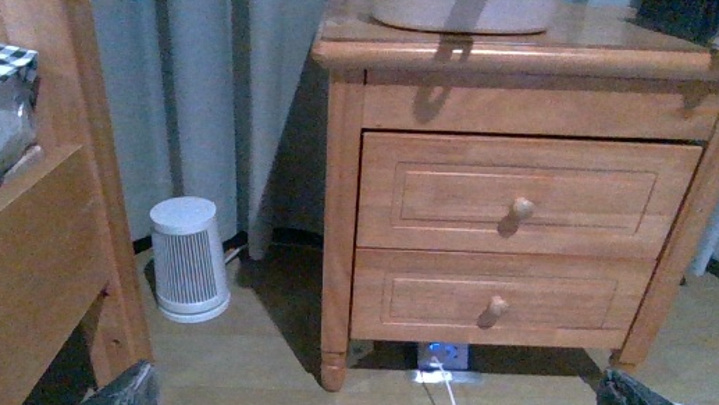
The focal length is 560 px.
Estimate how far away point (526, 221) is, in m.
0.682
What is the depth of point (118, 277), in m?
0.637
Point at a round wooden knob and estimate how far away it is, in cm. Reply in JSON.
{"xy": [520, 209], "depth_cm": 65.6}
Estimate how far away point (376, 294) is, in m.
0.760
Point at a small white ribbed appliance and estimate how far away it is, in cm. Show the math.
Position in the image: (191, 269)
Edge pixels: (177, 197), (197, 322)
Span in pixels = sqrt((197 - 177)^2 + (322 - 197)^2) = 127 px
True span ≈ 21.2 cm
Distance from the camera = focal length * true span / span in pixels = 560 * 21.2 / 127 = 93.5 cm
